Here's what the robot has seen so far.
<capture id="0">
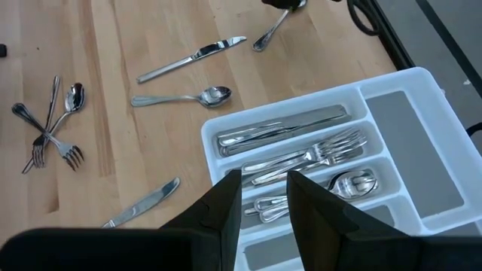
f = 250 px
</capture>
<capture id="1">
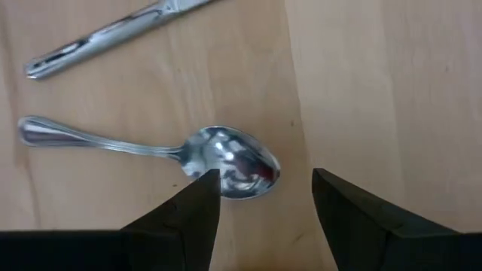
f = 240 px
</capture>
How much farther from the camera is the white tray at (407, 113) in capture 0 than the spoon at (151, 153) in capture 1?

27.7 cm

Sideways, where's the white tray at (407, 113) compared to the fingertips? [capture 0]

right: 27.9 cm

